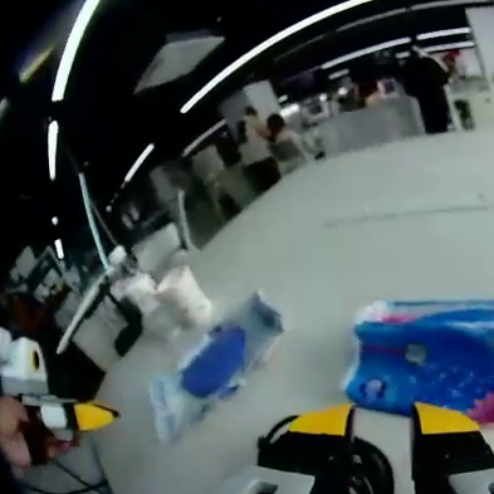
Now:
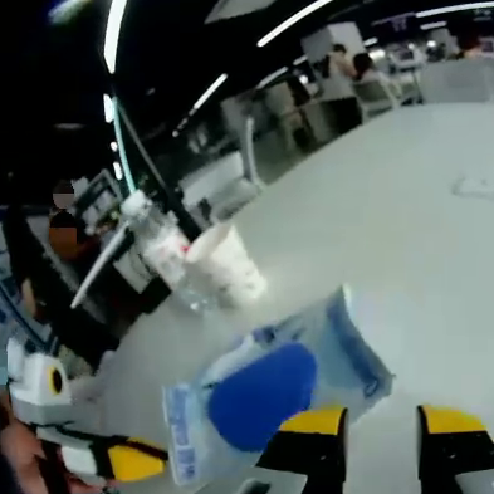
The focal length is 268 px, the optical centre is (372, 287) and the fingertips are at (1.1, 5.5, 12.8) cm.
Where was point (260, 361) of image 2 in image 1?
[213, 344]
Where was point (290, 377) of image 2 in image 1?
[232, 344]
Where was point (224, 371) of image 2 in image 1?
[191, 358]
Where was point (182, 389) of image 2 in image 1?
[163, 379]
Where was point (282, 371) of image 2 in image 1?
[227, 343]
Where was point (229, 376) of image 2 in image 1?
[194, 360]
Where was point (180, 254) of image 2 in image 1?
[152, 290]
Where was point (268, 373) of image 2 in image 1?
[219, 347]
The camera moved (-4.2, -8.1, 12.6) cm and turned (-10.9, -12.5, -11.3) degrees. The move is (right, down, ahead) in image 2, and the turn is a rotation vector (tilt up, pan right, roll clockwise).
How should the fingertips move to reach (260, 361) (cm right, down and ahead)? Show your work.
Match in image 1: (213, 344)
Lens distortion: noticeable, but triangulation still works here
With the camera's turn undone = (213, 344) rotated by (10.9, 12.5, 11.3) degrees = (283, 266)
Shift in y = 266 − 361 = -95 px
Pixels from centre = 266 − 287 = -21 px
Depth = (focal length × move down − pixels from centre × move ahead) ÷ shift = (268 × (-8.1) − (-21) × 12.6) ÷ (-95) = (-2170.8 − (-264.6)) ÷ (-95) = -1906.2 ÷ (-95) = 20.1 cm
Right of the camera ≈ -9.2 cm
Down from the camera ≈ 6.1 cm
From the fingertips = (right, down, depth) − fingertips = (-9.2, 6.1, 20.1) − (1.1, 5.5, 12.8) = (-10.3, 0.6, 7.3) cm
Between the fingers? no
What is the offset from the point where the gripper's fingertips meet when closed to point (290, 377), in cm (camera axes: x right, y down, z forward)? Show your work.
Match in image 1: (232, 344)
Lens distortion: noticeable, but triangulation still works here
With the camera's turn undone = (232, 344) rotated by (10.9, 12.5, 11.3) degrees = (298, 270)
Shift in y = 270 − 377 = -107 px
Pixels from centre = 270 − 287 = -17 px
Depth = (focal length × move down − pixels from centre × move ahead) ÷ shift = (268 × (-8.1) − (-17) × 12.6) ÷ (-107) = (-2170.8 − (-214.2)) ÷ (-107) = -1956.6 ÷ (-107) = 18.3 cm
Right of the camera ≈ -6.0 cm
Down from the camera ≈ 6.6 cm
From the fingertips = (right, down, depth) − fingertips = (-6.0, 6.6, 18.3) − (1.1, 5.5, 12.8) = (-7.1, 1.1, 5.5) cm
Between the fingers? no
